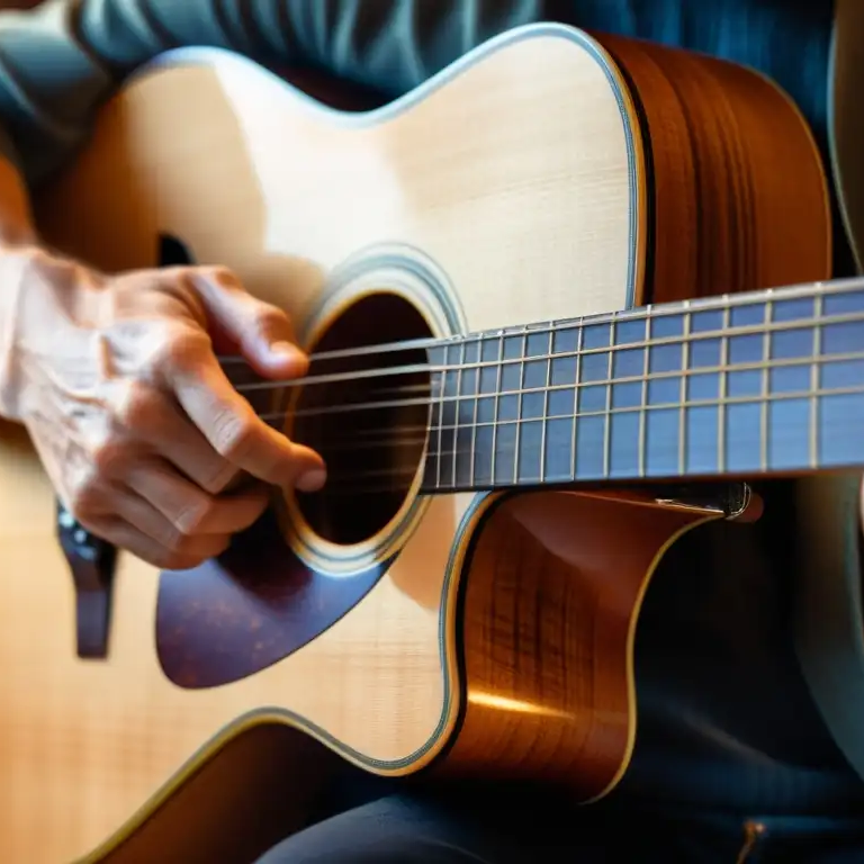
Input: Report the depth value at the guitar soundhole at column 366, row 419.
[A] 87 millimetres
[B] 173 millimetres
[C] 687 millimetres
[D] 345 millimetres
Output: C
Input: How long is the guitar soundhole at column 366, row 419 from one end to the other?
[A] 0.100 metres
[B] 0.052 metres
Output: A
